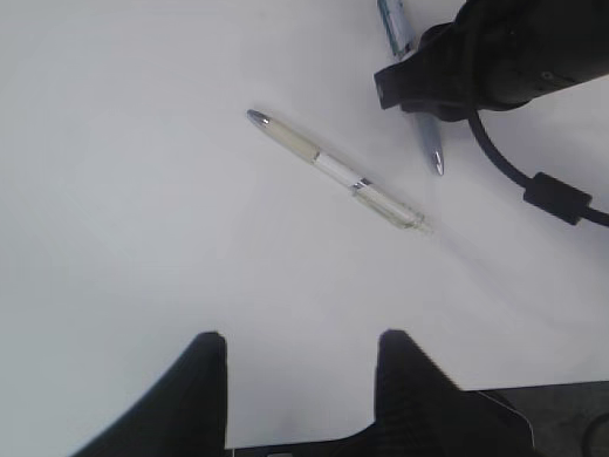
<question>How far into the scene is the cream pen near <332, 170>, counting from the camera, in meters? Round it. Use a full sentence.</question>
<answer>From where the picture was taken, the cream pen near <332, 170> is about 0.38 m away.</answer>
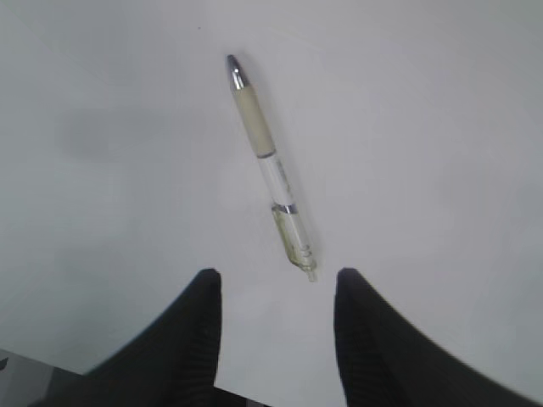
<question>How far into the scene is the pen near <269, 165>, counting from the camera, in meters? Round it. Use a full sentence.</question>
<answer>From where the picture was taken, the pen near <269, 165> is about 0.23 m away.</answer>
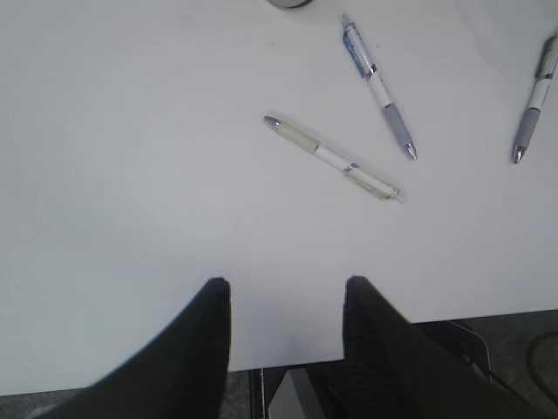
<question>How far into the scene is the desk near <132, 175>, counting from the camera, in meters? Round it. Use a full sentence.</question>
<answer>From where the picture was taken, the desk near <132, 175> is about 0.37 m away.</answer>
